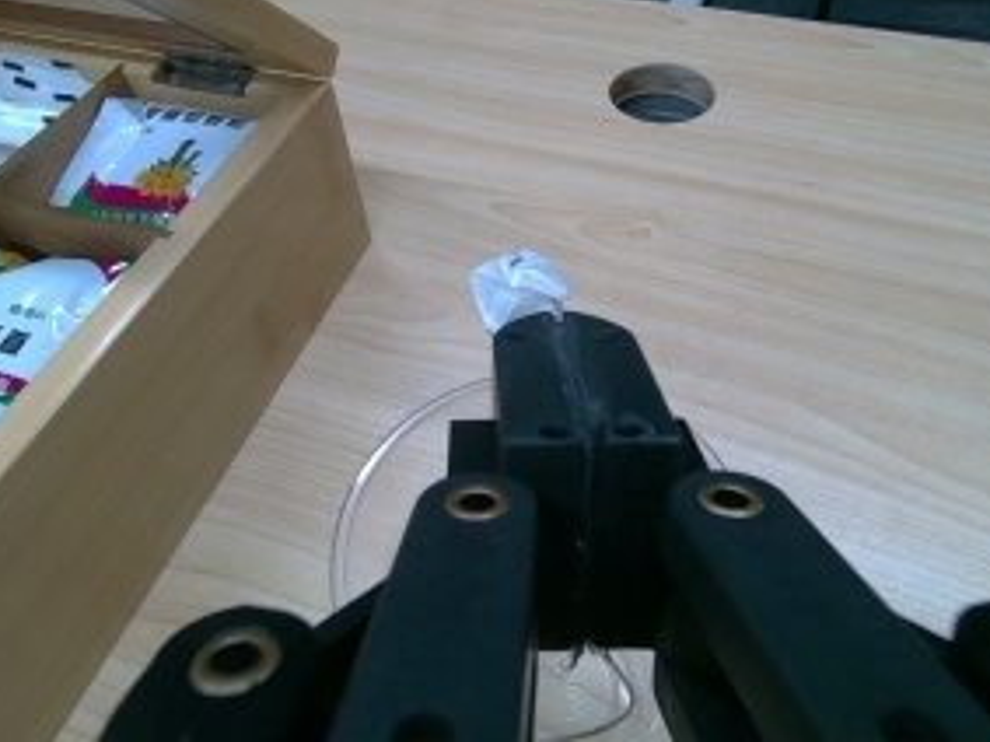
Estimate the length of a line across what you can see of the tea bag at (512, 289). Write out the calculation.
Actual span ≈ 1.8 cm
Edge pixels: (478, 300), (561, 274)
Span in the image = √((561 - 478)² + (300 - 274)²) = 87 px
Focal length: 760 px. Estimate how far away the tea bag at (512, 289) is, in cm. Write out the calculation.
Distance from the camera = focal length × actual span / span in the image = 760 × 1.8 / 87 = 15.7 cm
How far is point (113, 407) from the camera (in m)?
0.19
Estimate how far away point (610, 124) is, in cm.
35.1
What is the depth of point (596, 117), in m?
0.35
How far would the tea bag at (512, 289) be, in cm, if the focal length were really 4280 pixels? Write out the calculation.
Distance from the camera = focal length × actual span / span in the image = 4280 × 1.8 / 87 = 88.6 cm
